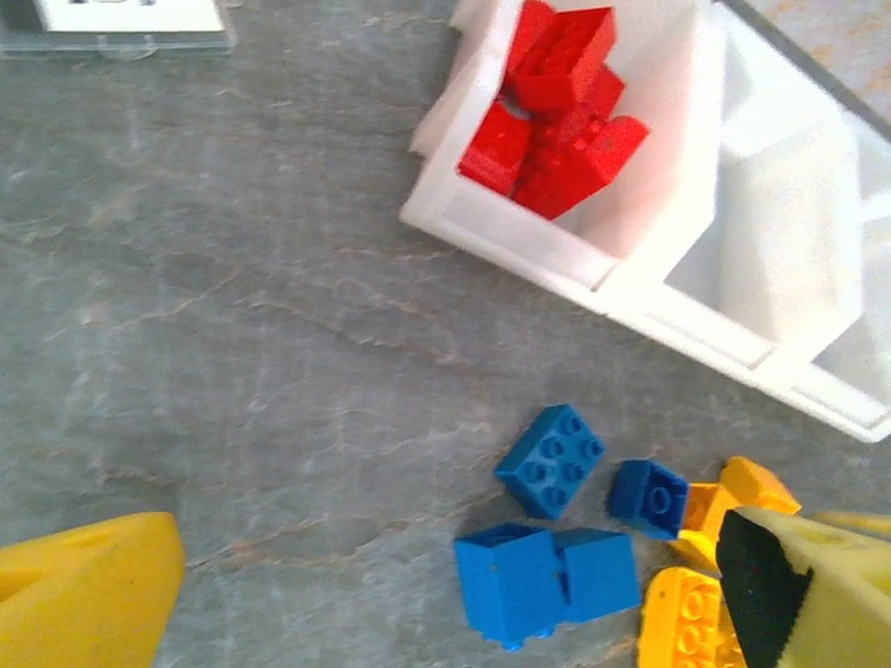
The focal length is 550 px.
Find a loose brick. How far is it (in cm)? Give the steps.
Location: (550, 461)
Edges: (519, 502), (584, 422)
Apparent size = sqrt((584 - 519)**2 + (502 - 422)**2) = 103 px
Real size ~ 5.0 cm
Distance = focal length * real size / apparent size = 550 * 5.0 / 103 = 26.7 cm
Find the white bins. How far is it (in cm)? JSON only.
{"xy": [529, 251], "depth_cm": 25.8}
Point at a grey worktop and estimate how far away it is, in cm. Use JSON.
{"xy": [238, 350], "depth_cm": 22.5}
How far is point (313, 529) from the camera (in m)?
0.224
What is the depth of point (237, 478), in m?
0.215
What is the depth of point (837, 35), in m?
0.516
